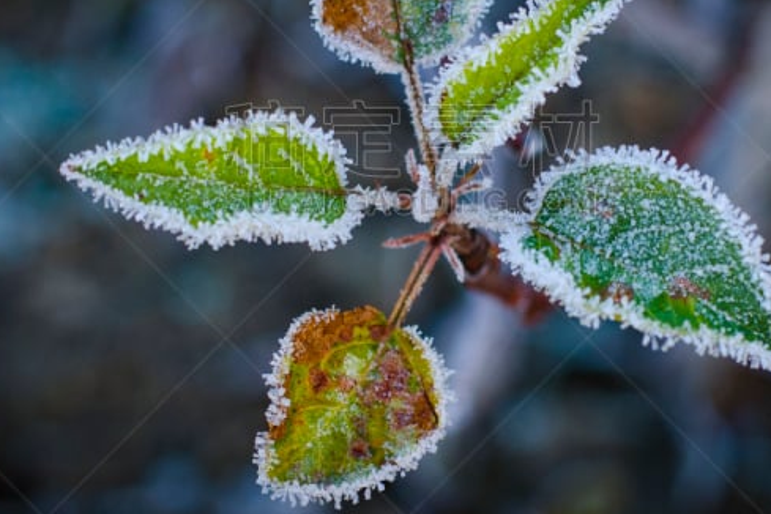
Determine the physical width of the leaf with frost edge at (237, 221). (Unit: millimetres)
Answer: 13 mm.
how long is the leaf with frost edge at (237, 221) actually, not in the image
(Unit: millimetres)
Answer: 31 mm.
